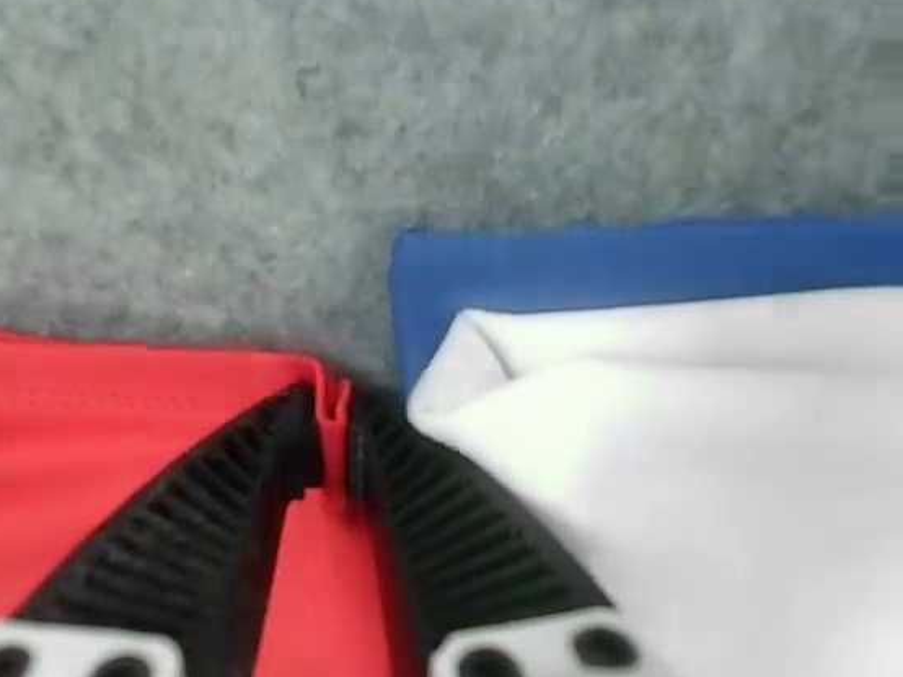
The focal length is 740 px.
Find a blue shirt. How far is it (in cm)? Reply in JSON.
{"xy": [594, 261], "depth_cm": 10.1}
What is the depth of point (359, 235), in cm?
11.3
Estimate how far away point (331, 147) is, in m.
0.108
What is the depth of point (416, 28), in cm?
10.3
